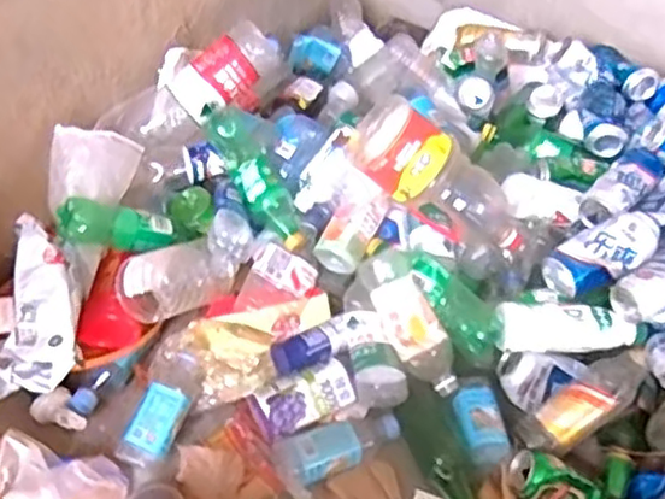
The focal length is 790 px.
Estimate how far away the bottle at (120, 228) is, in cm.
109.5
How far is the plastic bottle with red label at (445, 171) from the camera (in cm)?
109.8
